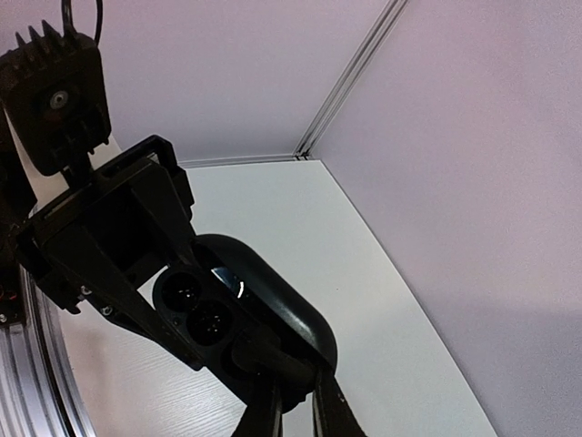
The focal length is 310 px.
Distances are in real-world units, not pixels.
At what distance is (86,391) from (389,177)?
724mm

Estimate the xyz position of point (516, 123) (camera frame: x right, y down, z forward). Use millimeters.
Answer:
(423, -178, 463)

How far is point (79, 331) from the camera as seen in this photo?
34.3 cm

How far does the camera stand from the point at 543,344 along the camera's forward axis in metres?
0.463

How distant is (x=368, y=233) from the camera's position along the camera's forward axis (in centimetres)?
76.4

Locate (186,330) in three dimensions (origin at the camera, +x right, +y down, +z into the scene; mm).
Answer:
(-36, 38, 96)

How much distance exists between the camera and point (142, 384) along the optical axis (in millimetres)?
345

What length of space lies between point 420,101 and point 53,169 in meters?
0.680

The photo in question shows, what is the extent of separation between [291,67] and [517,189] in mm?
536

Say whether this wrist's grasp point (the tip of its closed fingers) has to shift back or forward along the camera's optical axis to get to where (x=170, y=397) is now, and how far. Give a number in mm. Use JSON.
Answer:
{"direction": "forward", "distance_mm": 259}

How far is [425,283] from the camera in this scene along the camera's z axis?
0.680m

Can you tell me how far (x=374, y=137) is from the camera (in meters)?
0.724

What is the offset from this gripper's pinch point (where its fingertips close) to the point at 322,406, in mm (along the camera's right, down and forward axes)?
(6, -6, -26)

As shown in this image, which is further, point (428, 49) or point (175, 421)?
point (428, 49)

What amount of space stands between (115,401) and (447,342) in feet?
2.294

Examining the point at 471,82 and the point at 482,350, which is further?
the point at 482,350

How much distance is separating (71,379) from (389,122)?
2.559ft

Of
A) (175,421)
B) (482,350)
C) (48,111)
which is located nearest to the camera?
(48,111)

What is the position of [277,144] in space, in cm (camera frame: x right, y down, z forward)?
(-4.0, -20.1, 83.7)

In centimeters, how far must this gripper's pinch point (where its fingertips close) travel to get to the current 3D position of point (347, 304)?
52.6

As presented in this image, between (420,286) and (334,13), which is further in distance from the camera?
(420,286)

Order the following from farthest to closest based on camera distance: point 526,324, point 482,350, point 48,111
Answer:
point 482,350, point 526,324, point 48,111

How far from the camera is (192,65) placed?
50.5 cm

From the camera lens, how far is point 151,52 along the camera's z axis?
0.437 metres

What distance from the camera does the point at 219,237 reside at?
100mm

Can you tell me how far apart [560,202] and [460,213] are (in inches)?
8.59

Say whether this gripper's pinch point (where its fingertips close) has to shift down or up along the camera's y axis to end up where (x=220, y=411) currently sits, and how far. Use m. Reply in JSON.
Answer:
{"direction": "down", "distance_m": 0.220}
